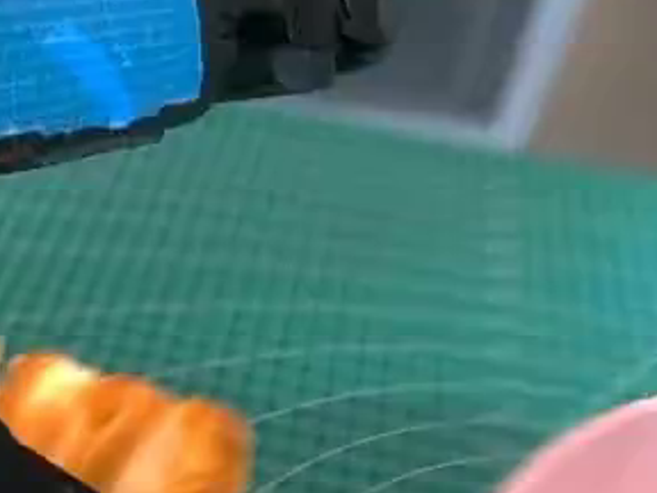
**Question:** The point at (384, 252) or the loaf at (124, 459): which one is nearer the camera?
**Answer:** the loaf at (124, 459)

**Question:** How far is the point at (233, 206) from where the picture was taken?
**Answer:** around 39.3 centimetres

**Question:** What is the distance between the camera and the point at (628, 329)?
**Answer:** around 37.6 centimetres

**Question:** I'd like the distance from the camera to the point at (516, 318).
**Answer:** around 37.0 centimetres

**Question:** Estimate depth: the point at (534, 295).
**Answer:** around 38.2 centimetres

